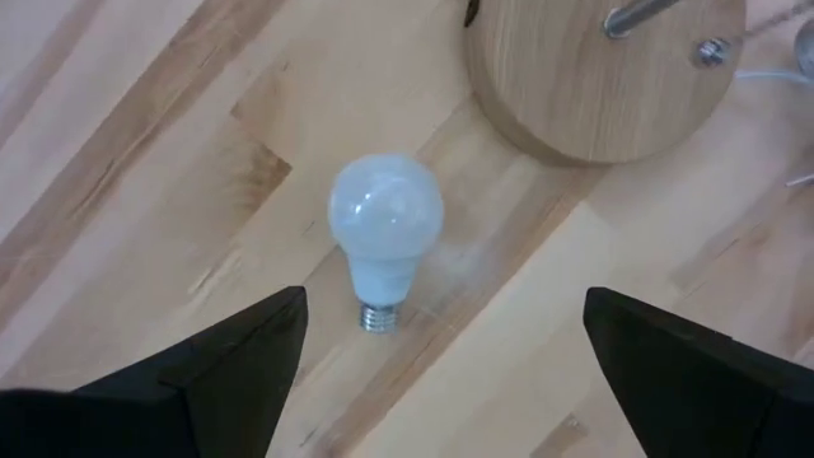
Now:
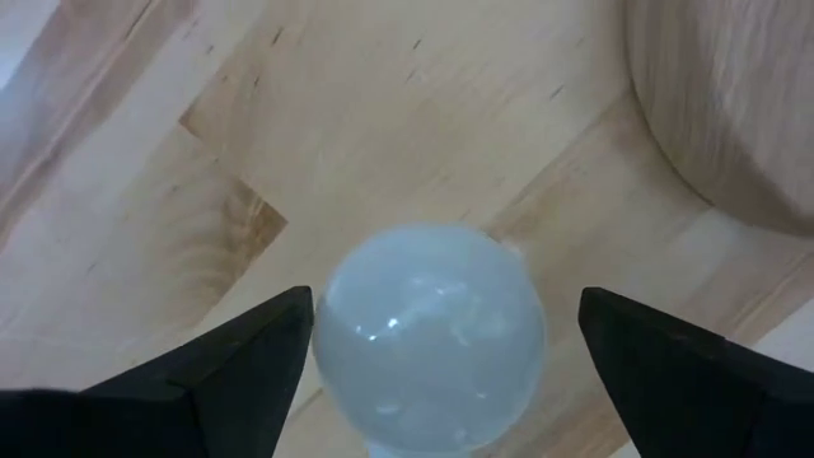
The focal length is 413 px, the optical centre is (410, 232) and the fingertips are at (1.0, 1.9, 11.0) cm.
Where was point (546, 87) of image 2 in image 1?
[432, 89]
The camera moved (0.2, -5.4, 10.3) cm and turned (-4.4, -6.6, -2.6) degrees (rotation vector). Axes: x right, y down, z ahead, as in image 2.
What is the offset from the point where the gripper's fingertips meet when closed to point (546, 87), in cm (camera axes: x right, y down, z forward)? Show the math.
Match in image 1: (432, 89)
Lens distortion: small
Without the rotation = (432, 89) rotated by (4.4, 6.6, 2.6) degrees = (489, 52)
Shift in x = 489 - 546 = -57 px
Pixels from centre = 489 - 410 = 79 px
Depth = (focal length × move right - pixels from centre × move ahead) / shift = (413 × 0.2 - 79 × 10.3) / (-57) = (82.6 - 813.7) / (-57) = -731.1 / (-57) = 12.8 cm
Right of the camera = (x - centre x) × depth / focal length = (546 - 410) × 12.8 / 413 = 4.2 cm
Down from the camera = (y - centre y) × depth / focal length = (87 - 232) × 12.8 / 413 = -4.5 cm
Offset = (right, down, depth) - fingertips = (4.2, -4.5, 12.8) - (1.0, 1.9, 11.0) = (3.2, -6.4, 1.8) cm
Is that point where the fingertips would close? no
